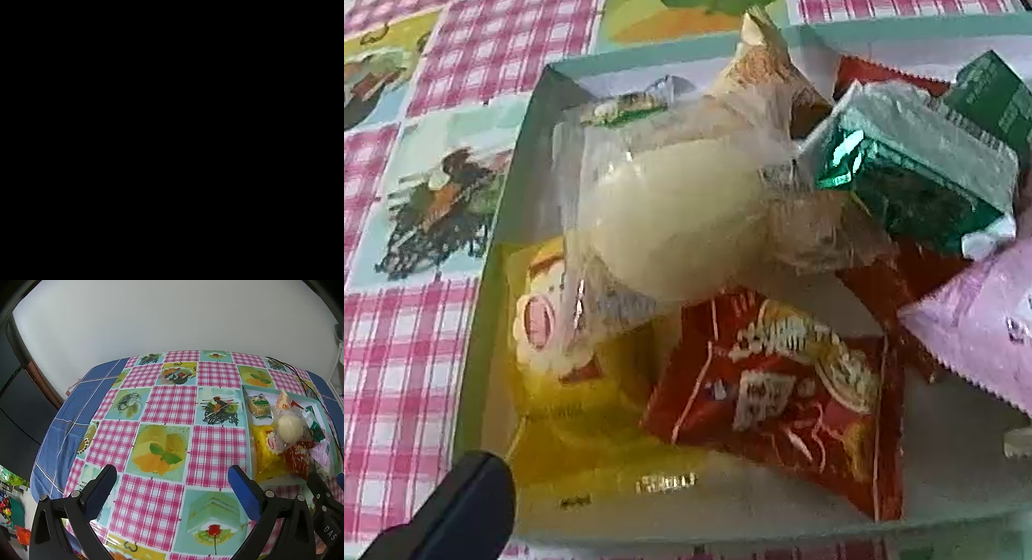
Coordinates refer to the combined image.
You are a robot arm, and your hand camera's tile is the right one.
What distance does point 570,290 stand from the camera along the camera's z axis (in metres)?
0.208

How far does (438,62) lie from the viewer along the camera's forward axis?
38.6cm

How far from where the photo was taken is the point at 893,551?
185 millimetres

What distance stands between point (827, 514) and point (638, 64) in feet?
0.746

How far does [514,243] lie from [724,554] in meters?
0.140

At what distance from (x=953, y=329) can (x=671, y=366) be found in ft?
0.277

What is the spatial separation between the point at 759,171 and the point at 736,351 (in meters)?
0.054

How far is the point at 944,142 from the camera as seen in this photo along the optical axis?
0.180 metres

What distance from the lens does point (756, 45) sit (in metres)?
0.254

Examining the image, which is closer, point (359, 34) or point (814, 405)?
point (814, 405)

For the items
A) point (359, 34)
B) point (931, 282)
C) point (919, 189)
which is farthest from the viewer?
point (359, 34)

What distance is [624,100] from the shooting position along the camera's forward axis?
0.960 feet

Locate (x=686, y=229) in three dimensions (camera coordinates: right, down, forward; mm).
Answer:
(0, -14, 185)

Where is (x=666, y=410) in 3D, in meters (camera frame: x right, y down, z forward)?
(-0.006, 0.036, 0.179)

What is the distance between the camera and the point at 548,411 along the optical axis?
7.52 inches

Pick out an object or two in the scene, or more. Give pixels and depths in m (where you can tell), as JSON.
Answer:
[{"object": "shiny green packet", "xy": [914, 177], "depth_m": 0.170}, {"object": "yellow snack bag", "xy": [582, 420], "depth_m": 0.192}, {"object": "clear bag", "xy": [677, 220]}, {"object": "red snack packet", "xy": [777, 399], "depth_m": 0.179}]

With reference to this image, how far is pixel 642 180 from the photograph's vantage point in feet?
0.632

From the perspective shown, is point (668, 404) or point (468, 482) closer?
point (468, 482)
